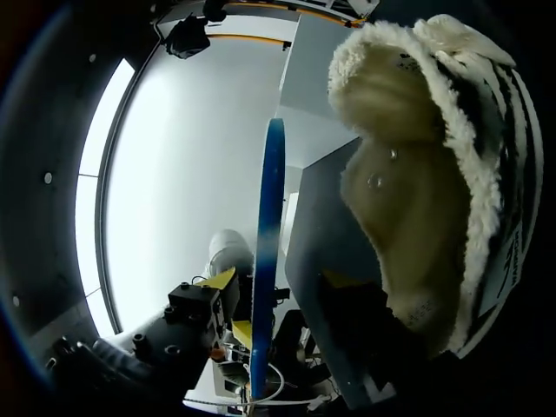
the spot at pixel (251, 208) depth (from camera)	1.452 m.
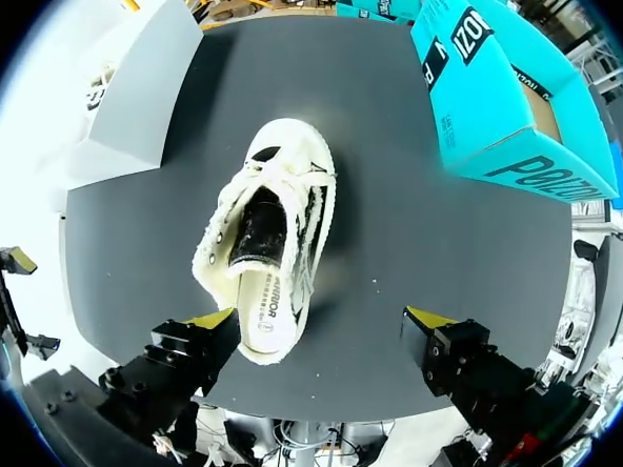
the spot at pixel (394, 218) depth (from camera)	0.243 m.
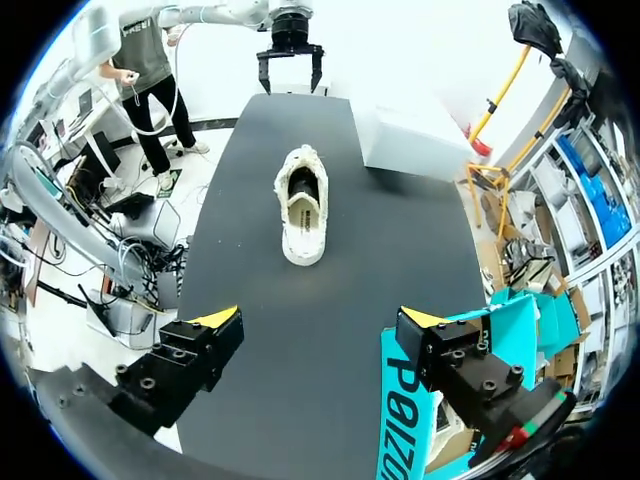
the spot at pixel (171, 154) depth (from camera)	1.406 m.
